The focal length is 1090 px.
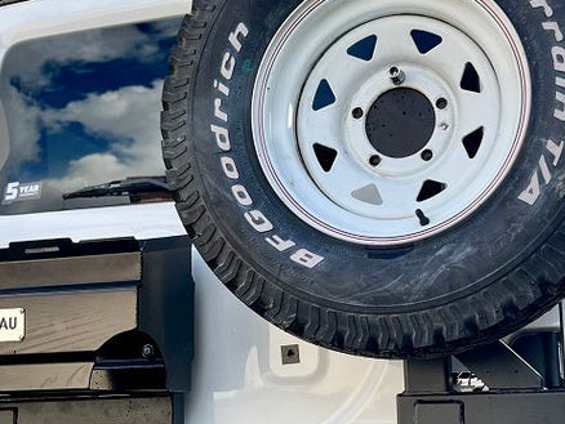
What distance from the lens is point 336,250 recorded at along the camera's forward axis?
82.7 inches

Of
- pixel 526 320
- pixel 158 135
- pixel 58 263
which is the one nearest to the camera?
pixel 526 320

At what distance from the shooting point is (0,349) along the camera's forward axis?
237 cm

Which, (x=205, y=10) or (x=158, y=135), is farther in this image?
(x=158, y=135)

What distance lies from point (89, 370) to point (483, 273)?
2.91 feet

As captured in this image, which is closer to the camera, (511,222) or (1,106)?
(511,222)

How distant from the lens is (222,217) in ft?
7.08

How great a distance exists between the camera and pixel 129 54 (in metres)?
3.11

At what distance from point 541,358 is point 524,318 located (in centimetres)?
30

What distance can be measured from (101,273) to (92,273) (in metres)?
0.02

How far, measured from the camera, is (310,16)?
2.27 metres

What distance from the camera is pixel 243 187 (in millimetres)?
2175

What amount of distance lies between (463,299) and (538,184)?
9.9 inches

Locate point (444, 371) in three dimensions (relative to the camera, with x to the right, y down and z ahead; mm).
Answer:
(321, 317, 2131)

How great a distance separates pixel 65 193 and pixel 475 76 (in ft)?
4.24

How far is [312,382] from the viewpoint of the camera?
7.85ft

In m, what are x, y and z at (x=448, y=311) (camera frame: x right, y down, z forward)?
(0.30, 0.18, 1.99)

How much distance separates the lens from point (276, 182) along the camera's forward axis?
2197 millimetres

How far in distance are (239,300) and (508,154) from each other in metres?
0.66

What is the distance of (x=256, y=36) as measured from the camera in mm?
2244

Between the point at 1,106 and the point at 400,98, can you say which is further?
the point at 1,106

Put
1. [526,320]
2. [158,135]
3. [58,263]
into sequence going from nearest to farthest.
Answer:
[526,320] < [58,263] < [158,135]

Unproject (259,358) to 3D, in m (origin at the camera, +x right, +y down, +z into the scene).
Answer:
(-0.05, 0.33, 2.45)
